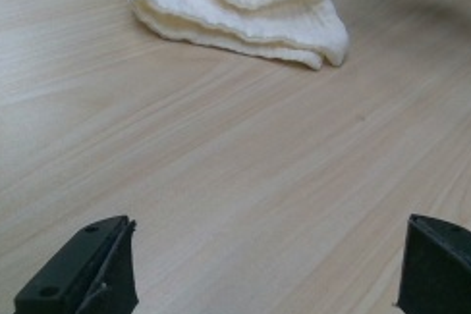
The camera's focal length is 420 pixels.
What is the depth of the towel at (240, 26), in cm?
28.3
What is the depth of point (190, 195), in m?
0.19
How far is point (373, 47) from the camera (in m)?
0.31
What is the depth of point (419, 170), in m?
0.23
